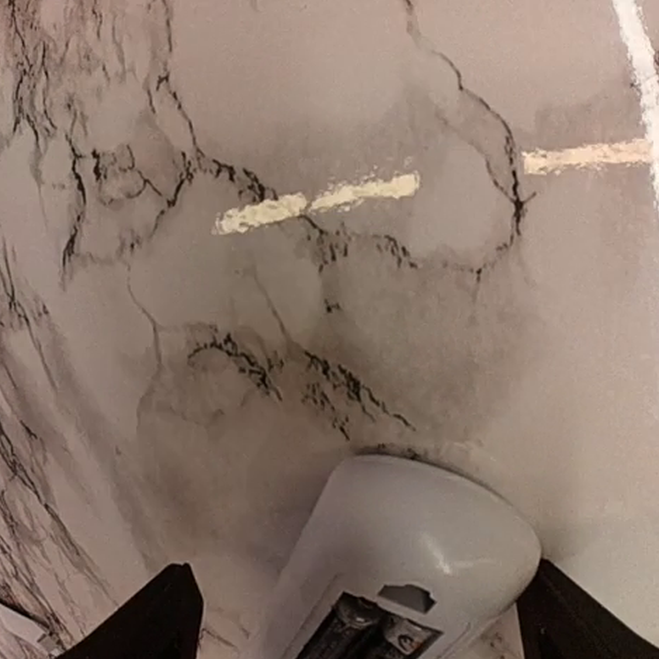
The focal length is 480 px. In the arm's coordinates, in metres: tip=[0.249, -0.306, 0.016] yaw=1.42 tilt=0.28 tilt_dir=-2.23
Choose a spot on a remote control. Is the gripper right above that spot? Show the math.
Remote control: at (418, 541)
Spot straight below the gripper: (357, 592)
Gap right in the image ≈ 0.013 m
Gap up in the image ≈ 0.021 m
Image right, in the arm's axes = (cos(yaw), sin(yaw)) = (cos(1.42), sin(1.42)) = (0.150, 0.989)
Image up, in the arm's axes = (-sin(yaw), cos(yaw)) = (-0.989, 0.150)
Move = gap right * image right + gap up * image up = 0.013 * (0.150, 0.989) + 0.021 * (-0.989, 0.150) = (-0.019, 0.016) m
New position = tip + move = (0.249, -0.306) + (-0.019, 0.016) = (0.230, -0.290) m
Distance to move = sqrt((-0.019)^2 + 0.016^2) = 0.025 m
Lined up (within 0.02 m)? 0.025 >= 0.02, so no
